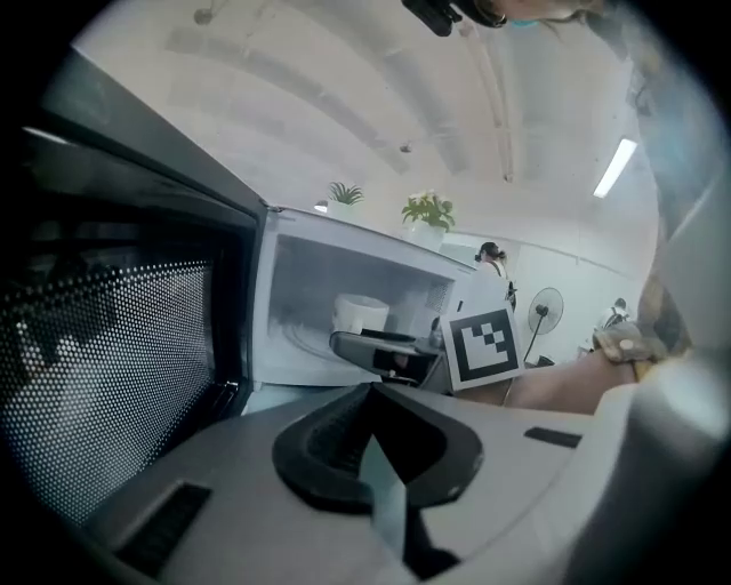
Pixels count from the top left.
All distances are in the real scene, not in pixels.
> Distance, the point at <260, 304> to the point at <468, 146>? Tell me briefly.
About 3.77 m.
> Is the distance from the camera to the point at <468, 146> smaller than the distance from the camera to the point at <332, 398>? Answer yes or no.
No
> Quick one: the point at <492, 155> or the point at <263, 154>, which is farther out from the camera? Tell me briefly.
The point at <263, 154> is further.
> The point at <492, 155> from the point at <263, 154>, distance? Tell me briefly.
About 4.79 m.
